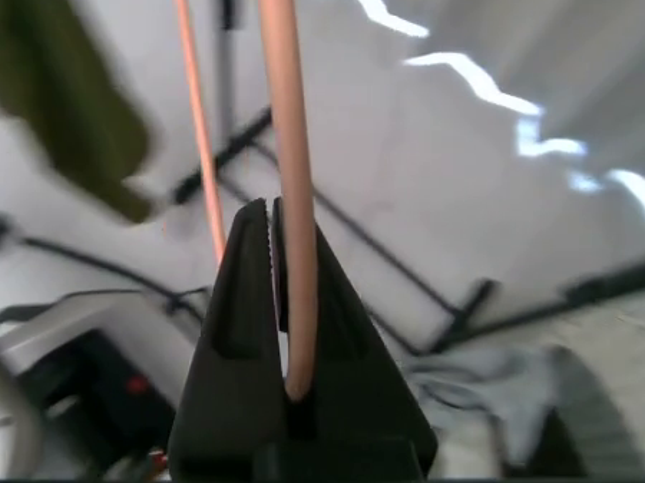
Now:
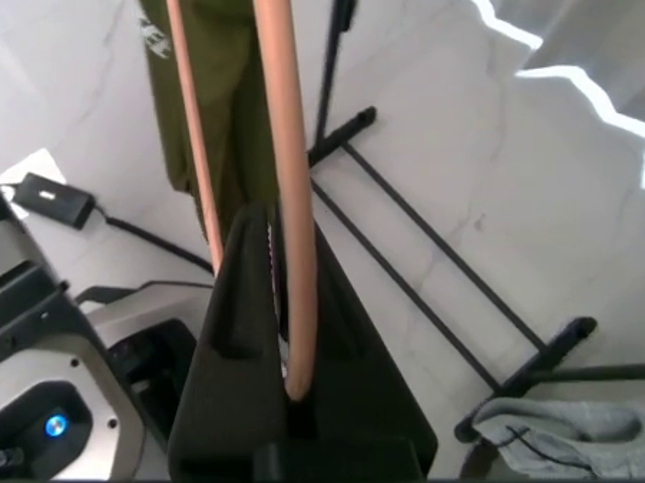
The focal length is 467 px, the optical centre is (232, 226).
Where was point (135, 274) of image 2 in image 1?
[55, 289]
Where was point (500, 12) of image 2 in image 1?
[390, 7]
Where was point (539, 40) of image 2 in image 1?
[424, 31]
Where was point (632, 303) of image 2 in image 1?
[525, 261]
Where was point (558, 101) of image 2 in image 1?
[442, 85]
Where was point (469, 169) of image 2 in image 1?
[372, 155]
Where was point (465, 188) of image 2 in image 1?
[370, 173]
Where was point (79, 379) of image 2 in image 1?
out of view
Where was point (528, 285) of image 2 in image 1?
[435, 257]
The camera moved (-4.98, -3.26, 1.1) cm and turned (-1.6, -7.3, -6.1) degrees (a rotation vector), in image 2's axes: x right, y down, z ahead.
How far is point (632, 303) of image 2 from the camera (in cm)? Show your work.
In image 1: (525, 261)
Lens distortion: too large to triangulate
Depth ≈ 106.0 cm
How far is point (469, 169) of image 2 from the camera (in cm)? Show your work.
In image 1: (372, 155)
Lens distortion: small
With the camera's turn undone = (372, 155) rotated by (1.6, 7.3, 6.1) degrees = (448, 157)
Disparity in x = 448 − 469 = -21 px
Pixels from centre = 448 − 232 = 216 px
Depth = (focal length × move right − pixels from centre × move ahead) / disparity = (467 × (-4.98) − 216 × 1.1) / (-21) = (-2325.66 − 237.6) / (-21) = -2563.26 / (-21) = 122.1 cm
